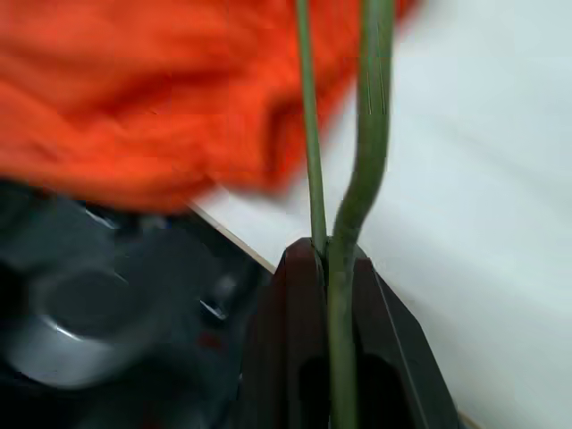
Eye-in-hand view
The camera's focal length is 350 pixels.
The point at (429,273) is farther from the camera than the point at (353,231) by 84 millimetres.
The point at (149,276) is at a depth of 337 millimetres.
Seen from the camera, the point at (55,161) lies at a depth of 168 millimetres.
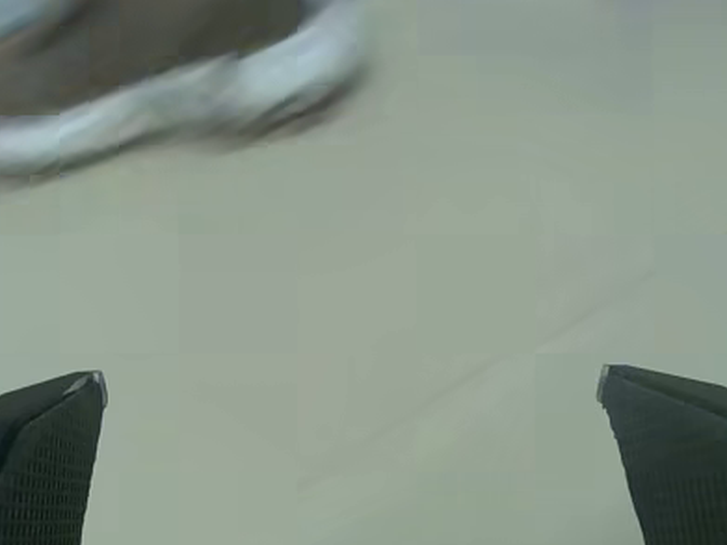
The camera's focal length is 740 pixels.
The point at (311,144) is farther from the camera than the point at (8,421) by 306 millimetres.
The point at (670,491) is at a depth of 87 millimetres.
Seen from the camera, the point at (43,488) lies at a depth of 75 millimetres.
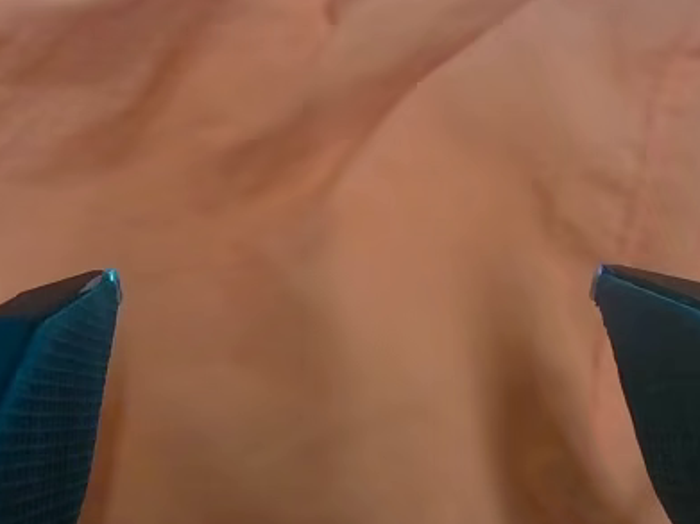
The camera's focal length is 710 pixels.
The point at (382,202) is at a depth of 128 millimetres.
Seen from the camera, the point at (487,340) lies at a depth of 119 millimetres.
